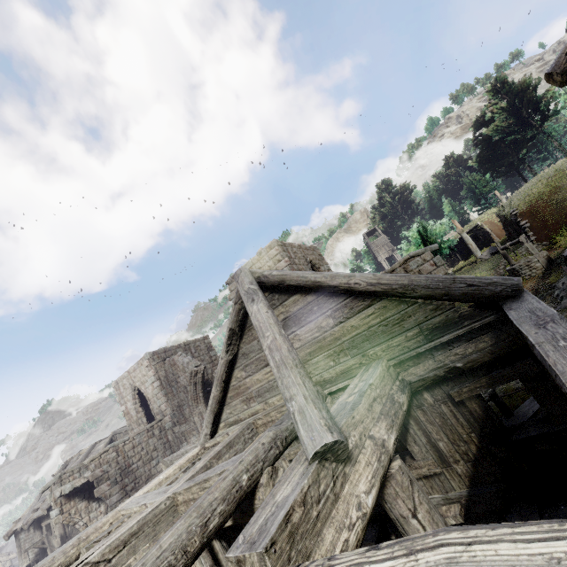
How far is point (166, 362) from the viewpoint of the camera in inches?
798

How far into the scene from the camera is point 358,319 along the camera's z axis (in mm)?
5664

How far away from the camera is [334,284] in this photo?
5.68 metres

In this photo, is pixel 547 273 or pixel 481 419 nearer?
pixel 481 419

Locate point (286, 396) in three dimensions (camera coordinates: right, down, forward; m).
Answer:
(0.04, 1.38, 3.46)

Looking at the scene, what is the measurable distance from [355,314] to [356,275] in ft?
2.66

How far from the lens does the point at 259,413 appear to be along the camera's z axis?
24.1 ft

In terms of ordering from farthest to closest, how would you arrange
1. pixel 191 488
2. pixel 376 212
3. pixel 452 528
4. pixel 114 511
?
pixel 376 212, pixel 114 511, pixel 191 488, pixel 452 528

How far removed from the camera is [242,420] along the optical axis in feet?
25.2

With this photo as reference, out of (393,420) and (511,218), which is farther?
(511,218)

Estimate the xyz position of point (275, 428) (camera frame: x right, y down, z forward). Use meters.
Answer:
(-0.15, 2.50, 4.90)

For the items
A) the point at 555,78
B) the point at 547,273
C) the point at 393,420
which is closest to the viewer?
the point at 393,420

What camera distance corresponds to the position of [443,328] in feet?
16.0

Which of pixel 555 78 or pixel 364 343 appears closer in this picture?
pixel 364 343

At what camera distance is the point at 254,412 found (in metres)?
7.42

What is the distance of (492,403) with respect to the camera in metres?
9.62

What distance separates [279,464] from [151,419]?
824 inches

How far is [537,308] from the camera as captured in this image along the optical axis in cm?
344

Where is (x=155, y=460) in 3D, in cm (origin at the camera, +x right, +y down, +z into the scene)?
(-833, 1150, 1845)

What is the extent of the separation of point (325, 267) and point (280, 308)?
42.7ft

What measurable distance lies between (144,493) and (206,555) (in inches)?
85.9

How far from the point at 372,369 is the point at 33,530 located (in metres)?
34.1

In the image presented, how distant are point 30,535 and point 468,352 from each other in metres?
35.9
